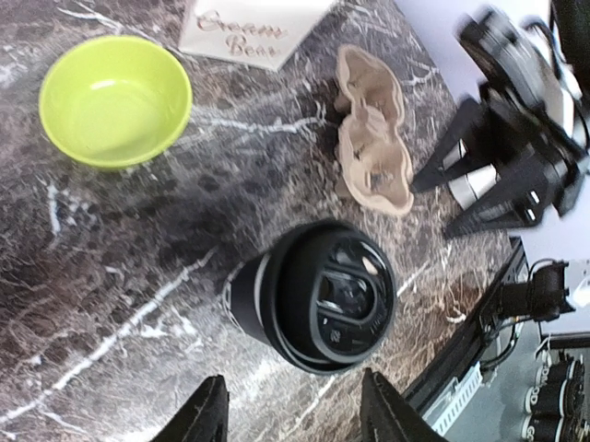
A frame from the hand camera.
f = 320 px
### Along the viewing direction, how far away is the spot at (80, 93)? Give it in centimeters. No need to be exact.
20 centimeters.

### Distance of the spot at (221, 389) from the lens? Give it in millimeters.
82 millimeters.

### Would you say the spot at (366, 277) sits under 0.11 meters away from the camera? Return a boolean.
False

